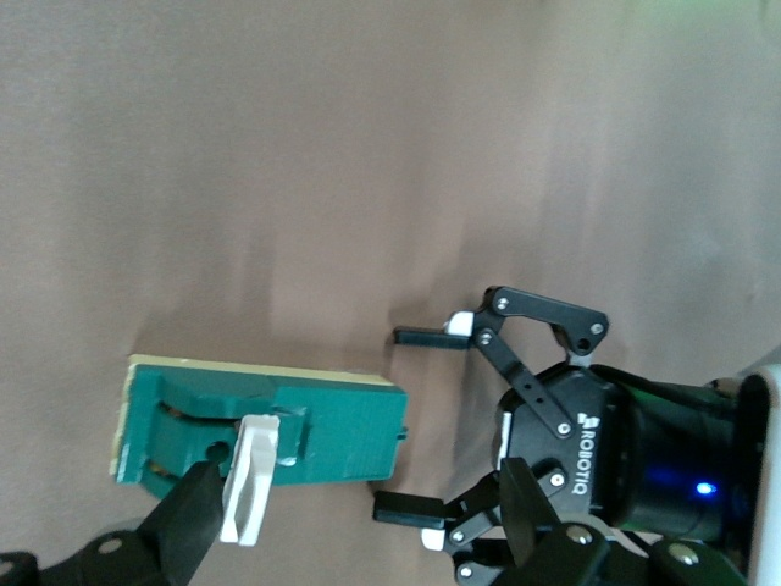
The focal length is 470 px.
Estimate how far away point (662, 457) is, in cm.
19.7
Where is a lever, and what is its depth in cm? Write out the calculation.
Location: (250, 480)
Endpoints: (234, 542), (264, 415)
Apparent size = sqrt((264 - 234)^2 + (542 - 415)^2) = 130 px
Physical size: about 3.9 cm
Distance from the camera = focal length * physical size / apparent size = 470 * 3.9 / 130 = 14.1 cm
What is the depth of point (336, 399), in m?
0.21
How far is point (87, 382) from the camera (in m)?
0.18
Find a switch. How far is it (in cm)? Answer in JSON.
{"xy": [331, 421], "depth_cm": 20.6}
